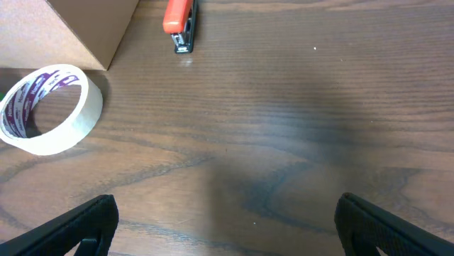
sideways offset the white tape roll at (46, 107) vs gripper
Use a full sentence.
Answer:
The lateral shift required before the jaws line up with the white tape roll at (46, 107) is 19.1 cm to the left.
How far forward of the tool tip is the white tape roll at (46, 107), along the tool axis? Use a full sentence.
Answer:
The fingertips would draw level with the white tape roll at (46, 107) after a forward move of 15.5 cm.
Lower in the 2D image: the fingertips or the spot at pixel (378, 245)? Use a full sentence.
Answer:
The spot at pixel (378, 245) is lower in the 2D image.
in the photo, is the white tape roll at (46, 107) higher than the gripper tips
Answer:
Yes.
